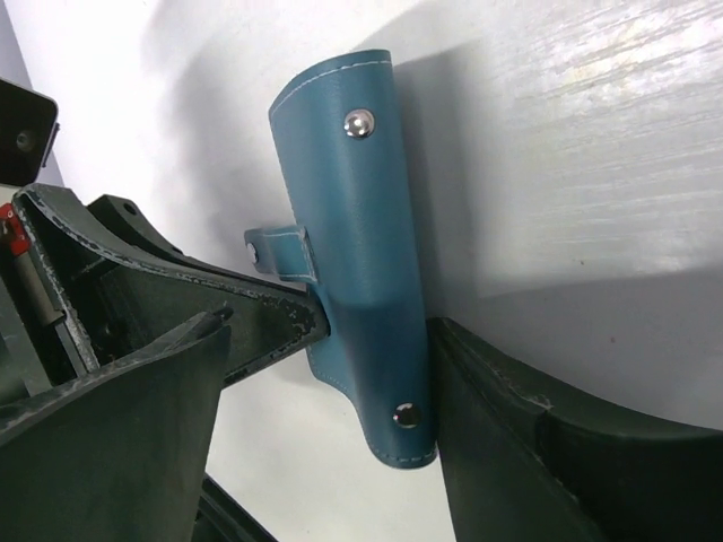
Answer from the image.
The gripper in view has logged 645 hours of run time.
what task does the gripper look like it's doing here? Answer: Picking up or placing a teal case
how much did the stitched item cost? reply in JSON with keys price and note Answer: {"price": null, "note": "can't tell the price from a photo"}
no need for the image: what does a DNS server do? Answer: It translates domain names into IP addresses.
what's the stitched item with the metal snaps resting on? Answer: It's resting on a shiny whitish surface.
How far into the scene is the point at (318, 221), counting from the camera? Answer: ~13.3 cm.
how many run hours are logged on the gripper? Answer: 645 hours
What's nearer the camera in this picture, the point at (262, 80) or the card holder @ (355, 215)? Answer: The card holder @ (355, 215).
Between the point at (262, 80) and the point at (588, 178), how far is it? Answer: ~13.1 cm.
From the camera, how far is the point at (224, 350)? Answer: ~14.4 cm.
